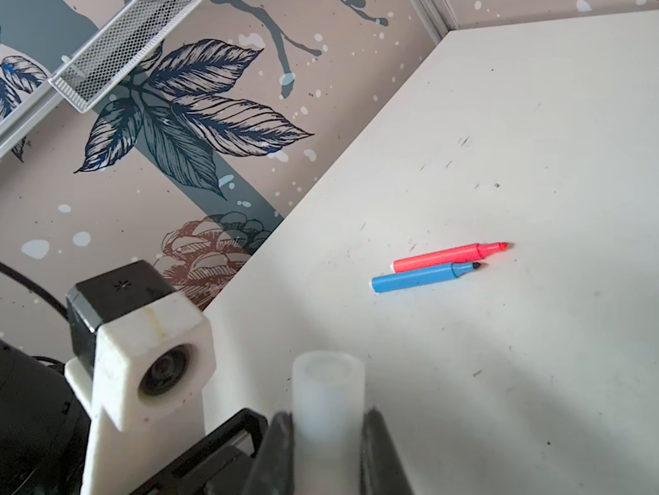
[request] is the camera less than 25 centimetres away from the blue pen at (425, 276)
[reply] No.
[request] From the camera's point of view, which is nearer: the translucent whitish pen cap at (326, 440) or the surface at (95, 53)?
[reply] It looks like the translucent whitish pen cap at (326, 440) is nearer.
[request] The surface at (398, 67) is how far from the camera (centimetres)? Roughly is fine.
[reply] Roughly 78 centimetres.
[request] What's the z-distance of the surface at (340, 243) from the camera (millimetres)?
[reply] Estimated at 573 millimetres.
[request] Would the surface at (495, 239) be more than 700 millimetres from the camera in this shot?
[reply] No.
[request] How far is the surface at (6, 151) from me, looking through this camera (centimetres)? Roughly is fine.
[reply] 55 centimetres from the camera.
